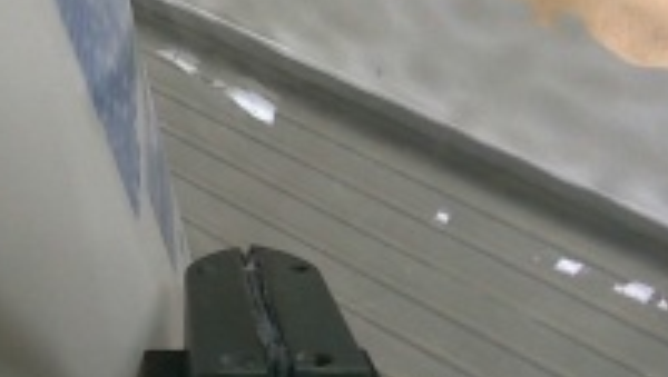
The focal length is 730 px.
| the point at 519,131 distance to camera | 7.7 inches. |
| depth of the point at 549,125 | 7.4 inches. |
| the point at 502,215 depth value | 7.5 inches. |
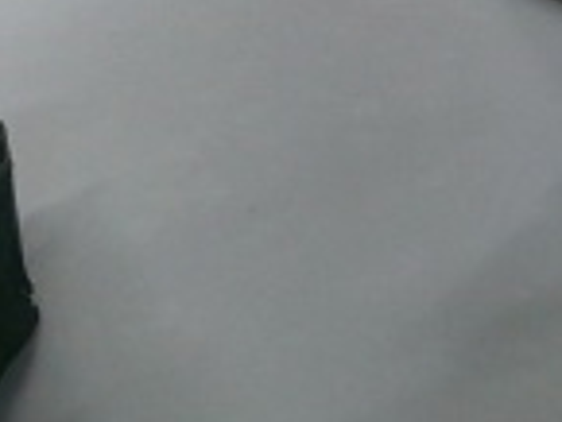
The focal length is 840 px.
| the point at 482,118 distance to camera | 4.4 inches. |
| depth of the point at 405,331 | 4.0 inches. |
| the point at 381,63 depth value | 4.5 inches. |
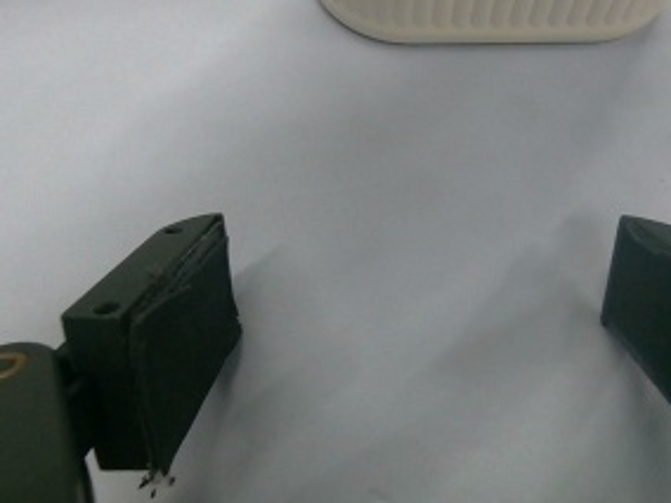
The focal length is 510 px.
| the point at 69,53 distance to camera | 5.6 inches. |
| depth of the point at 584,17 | 4.9 inches. |
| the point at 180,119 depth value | 5.1 inches. |
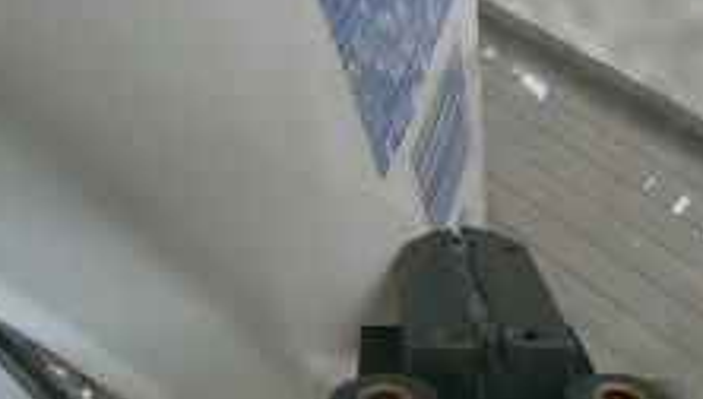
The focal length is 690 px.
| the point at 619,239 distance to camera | 6.7 inches. |
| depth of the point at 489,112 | 7.7 inches. |
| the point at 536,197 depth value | 7.0 inches. |
